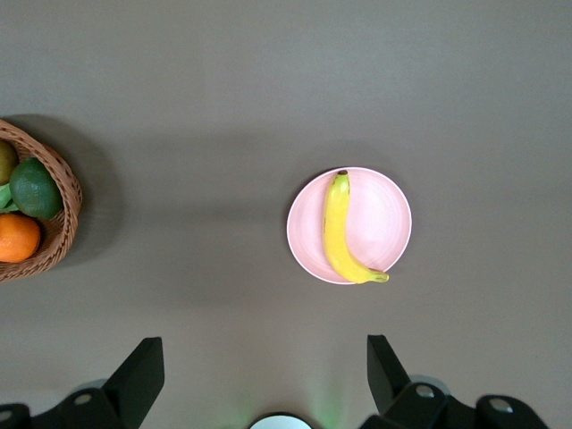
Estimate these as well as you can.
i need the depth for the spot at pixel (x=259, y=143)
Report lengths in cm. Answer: 53
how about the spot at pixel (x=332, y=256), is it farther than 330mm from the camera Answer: Yes
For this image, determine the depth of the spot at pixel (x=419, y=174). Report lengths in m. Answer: 0.54
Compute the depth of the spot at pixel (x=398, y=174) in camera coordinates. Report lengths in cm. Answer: 54
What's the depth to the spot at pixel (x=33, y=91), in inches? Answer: 20
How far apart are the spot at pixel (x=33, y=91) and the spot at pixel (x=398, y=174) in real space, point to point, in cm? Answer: 56
